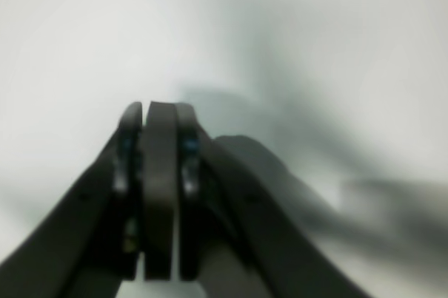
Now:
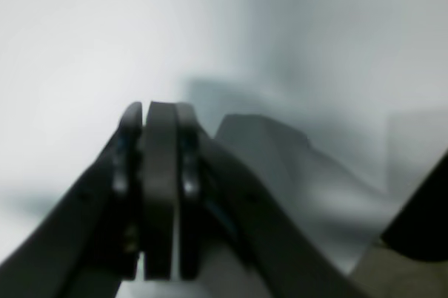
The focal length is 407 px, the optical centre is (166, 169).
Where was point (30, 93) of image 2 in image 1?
[358, 16]
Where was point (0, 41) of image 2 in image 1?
out of view
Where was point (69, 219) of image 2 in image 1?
on the gripper
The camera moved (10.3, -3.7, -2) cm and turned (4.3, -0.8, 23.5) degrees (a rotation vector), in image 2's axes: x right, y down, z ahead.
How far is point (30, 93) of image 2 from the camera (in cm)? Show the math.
Same point in image 1: (358, 16)
Lens distortion: small
With the camera's turn undone = (358, 16) rotated by (-4.3, 0.8, -23.5) degrees = (290, -14)
Shift in x = 290 - 30 = 260 px
Pixels from centre = 290 - 166 = 124 px
Depth = (focal length * move right - pixels from centre * move ahead) / shift = (407 * 10.3 - 124 * (-2)) / 260 = (4192.1 - (-248)) / 260 = 4440.1 / 260 = 17.1 cm
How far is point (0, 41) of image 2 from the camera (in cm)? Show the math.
Same point in image 1: out of view, so can't triangulate
Estimated depth ≈ 17.1 cm
